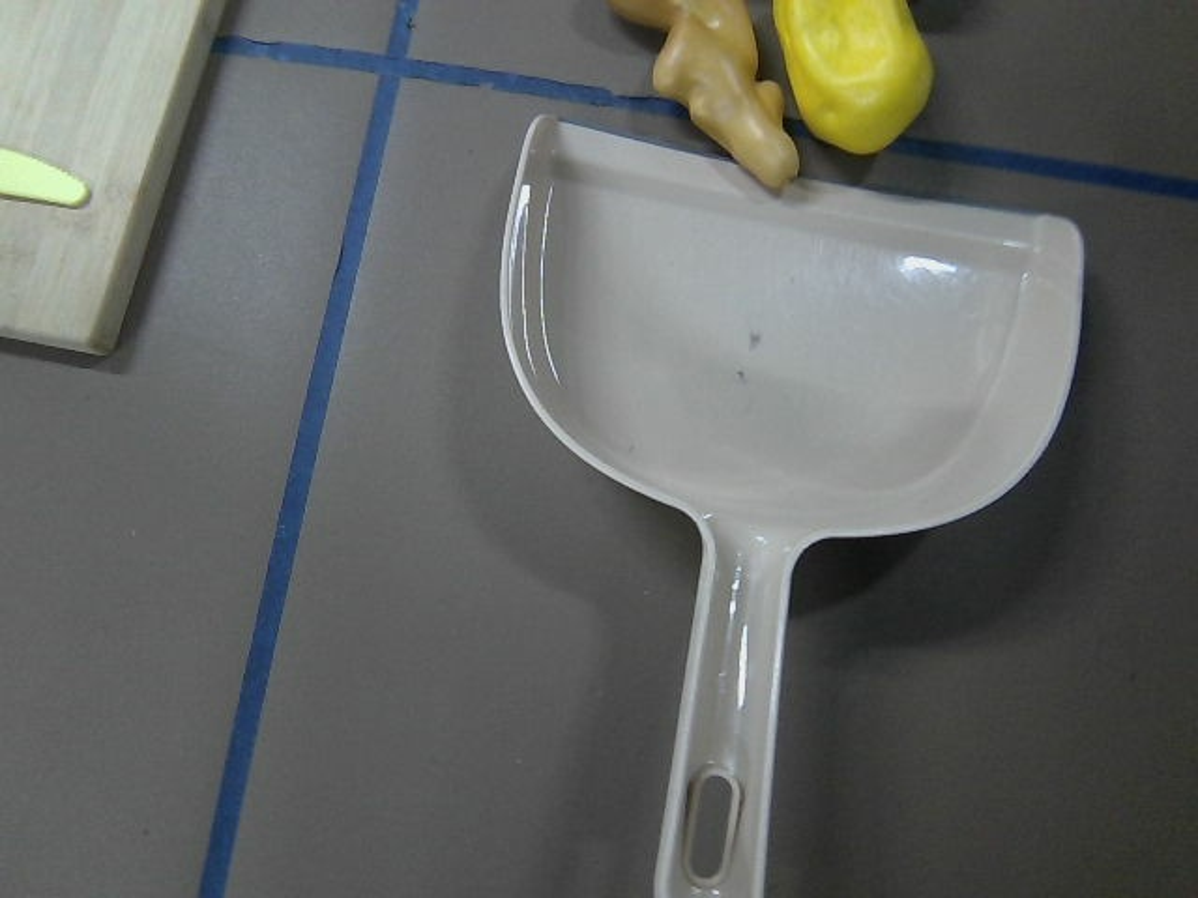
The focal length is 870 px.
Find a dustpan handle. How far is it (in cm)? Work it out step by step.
Location: (717, 799)
Edge pixels: (682, 708), (775, 717)
Span in the image = sqrt((775 - 682)^2 + (717 - 708)^2) = 93 px
True span ≈ 2.9 cm
Distance = focal length * true span / span in the image = 870 * 2.9 / 93 = 27.1 cm
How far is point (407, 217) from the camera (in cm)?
38.3
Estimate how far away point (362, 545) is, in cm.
35.7
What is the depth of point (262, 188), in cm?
38.6
